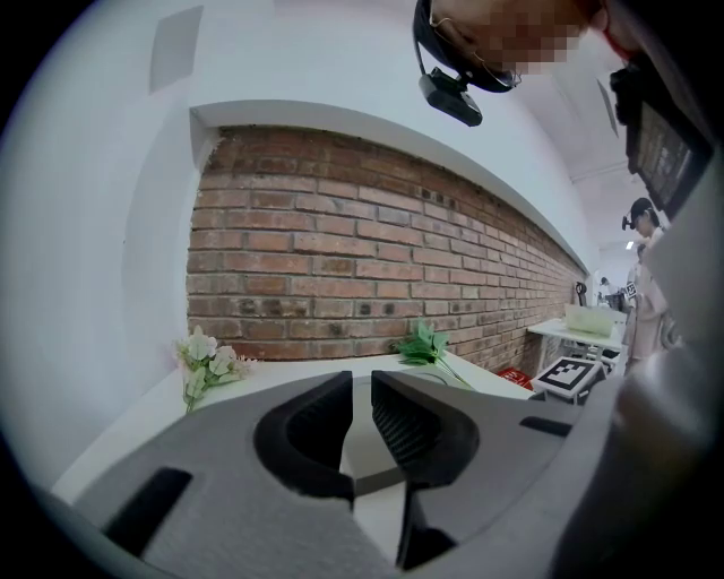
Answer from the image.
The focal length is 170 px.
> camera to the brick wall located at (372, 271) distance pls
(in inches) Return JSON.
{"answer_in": 19.5}
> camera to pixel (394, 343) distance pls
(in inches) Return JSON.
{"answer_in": 20.6}
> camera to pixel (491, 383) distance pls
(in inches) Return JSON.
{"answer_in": 12.6}
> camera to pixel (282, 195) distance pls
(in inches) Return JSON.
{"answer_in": 16.1}
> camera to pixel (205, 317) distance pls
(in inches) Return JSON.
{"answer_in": 14.0}
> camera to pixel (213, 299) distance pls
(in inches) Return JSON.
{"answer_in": 14.3}
